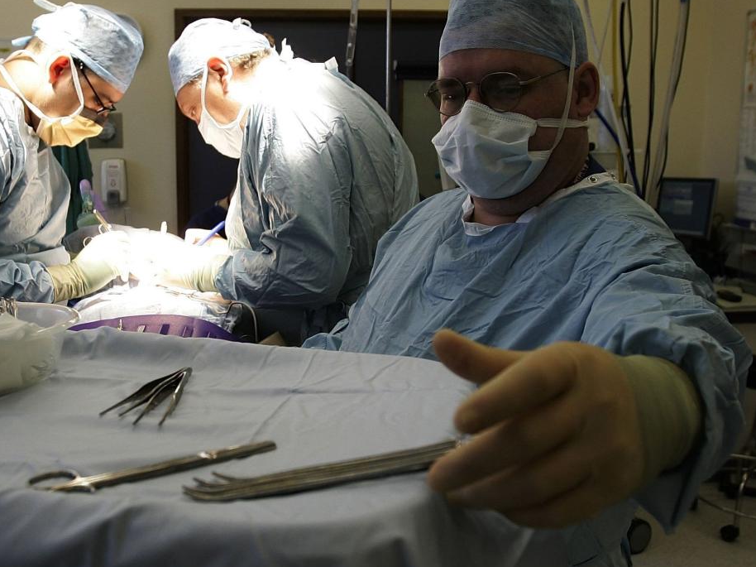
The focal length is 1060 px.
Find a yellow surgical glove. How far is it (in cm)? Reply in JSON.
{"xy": [562, 430], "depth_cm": 79.8}
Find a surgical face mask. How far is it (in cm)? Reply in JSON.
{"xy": [498, 146], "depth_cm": 143.3}
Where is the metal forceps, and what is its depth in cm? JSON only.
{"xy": [144, 469], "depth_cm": 85.4}
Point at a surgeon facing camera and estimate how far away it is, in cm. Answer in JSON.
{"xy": [552, 298], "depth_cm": 130.5}
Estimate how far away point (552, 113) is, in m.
1.460
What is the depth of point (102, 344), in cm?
121.6
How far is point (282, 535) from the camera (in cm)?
76.3
